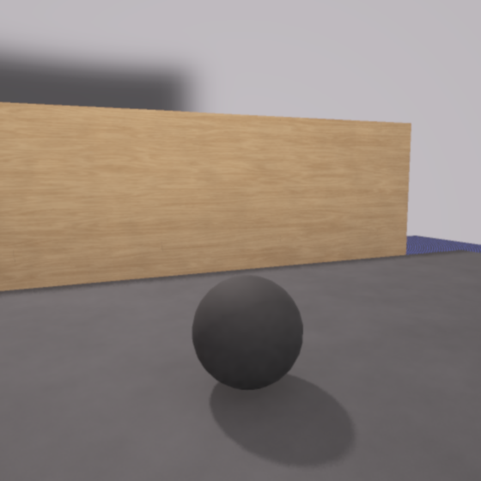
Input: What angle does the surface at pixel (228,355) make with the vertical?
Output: 0°
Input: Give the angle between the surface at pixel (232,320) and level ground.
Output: 63°
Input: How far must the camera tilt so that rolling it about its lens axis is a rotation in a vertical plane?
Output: 8°
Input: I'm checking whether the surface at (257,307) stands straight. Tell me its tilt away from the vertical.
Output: 40°
